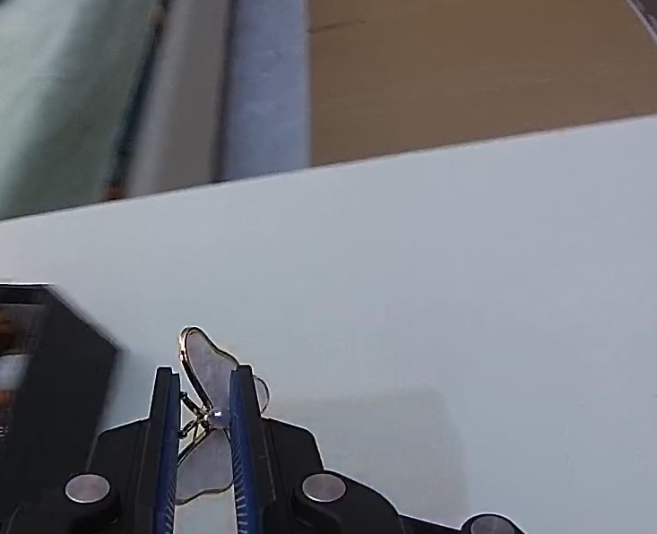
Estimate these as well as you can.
(1) From this vantage point, how far off is the point at (588, 391)? In centimetres, please. Answer in a sentence.
Solution: Measured from the camera, the point at (588, 391) is 18.4 cm away.
(2) I need to know which is nearer the camera, the point at (48, 377) or the point at (281, 81). Answer in a sentence.
Solution: Weighing the point at (48, 377) against the point at (281, 81) for camera distance, the nearer is the point at (48, 377).
(3) depth from camera for the point at (503, 33)
In centimetres, please. Answer in a sentence.
Solution: The z-distance from the camera to the point at (503, 33) is 93.9 cm.
